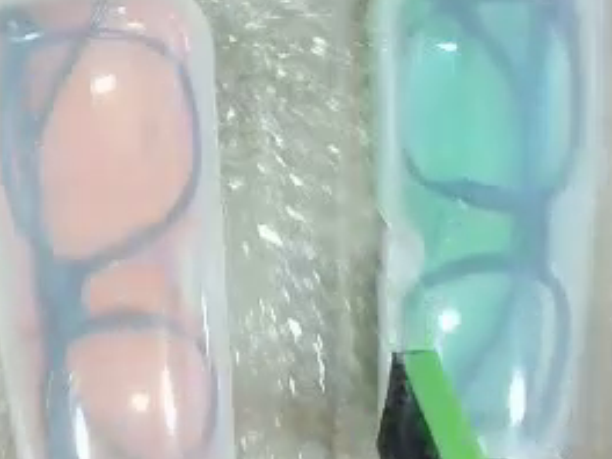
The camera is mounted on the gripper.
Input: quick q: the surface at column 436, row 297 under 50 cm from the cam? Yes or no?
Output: Yes
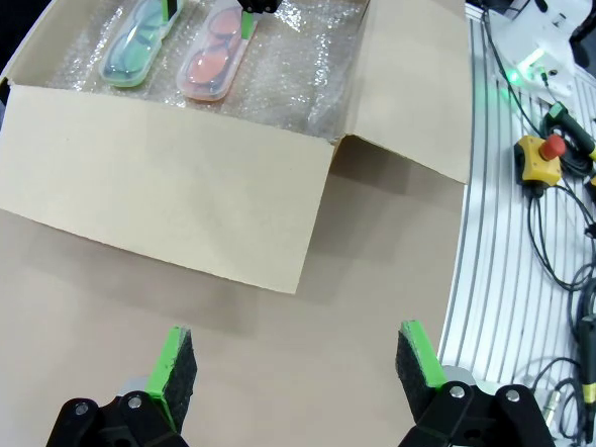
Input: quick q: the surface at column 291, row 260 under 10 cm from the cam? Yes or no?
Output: No
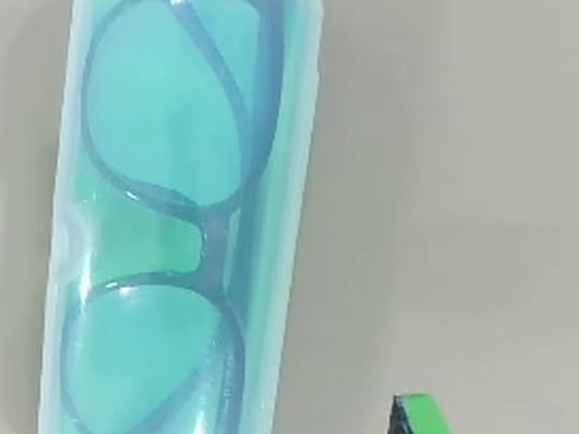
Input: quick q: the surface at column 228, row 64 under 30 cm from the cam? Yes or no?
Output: Yes
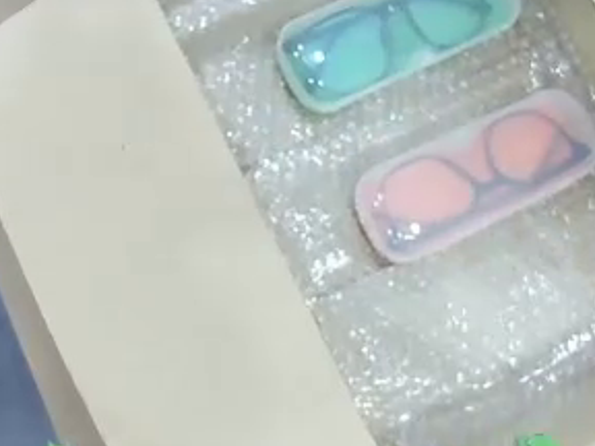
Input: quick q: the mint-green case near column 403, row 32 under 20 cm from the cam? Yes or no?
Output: No
